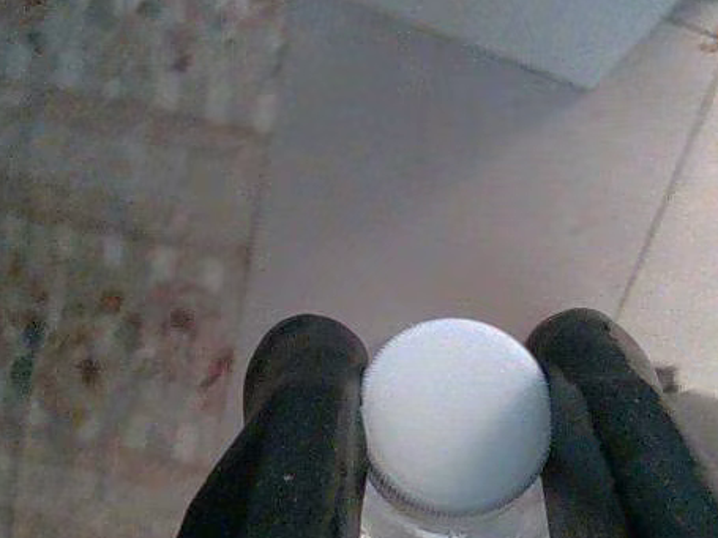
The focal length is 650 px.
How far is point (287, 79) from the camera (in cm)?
63.4
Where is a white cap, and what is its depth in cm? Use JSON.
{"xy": [455, 393], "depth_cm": 8.7}
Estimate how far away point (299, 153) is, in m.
0.642
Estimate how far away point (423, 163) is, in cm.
63.8
